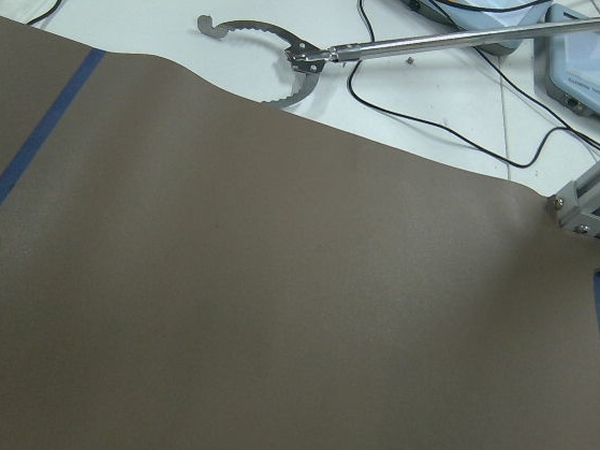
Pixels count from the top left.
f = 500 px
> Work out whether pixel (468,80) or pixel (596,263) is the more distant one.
I'd go with pixel (468,80).
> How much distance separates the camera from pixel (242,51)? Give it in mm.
It's roughly 562 millimetres from the lens.
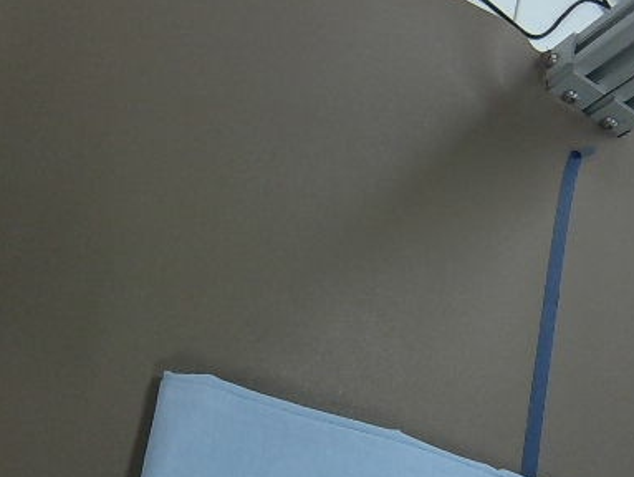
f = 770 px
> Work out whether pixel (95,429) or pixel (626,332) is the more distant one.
I'd go with pixel (626,332).
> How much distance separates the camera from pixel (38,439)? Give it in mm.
It's roughly 274 millimetres from the lens.
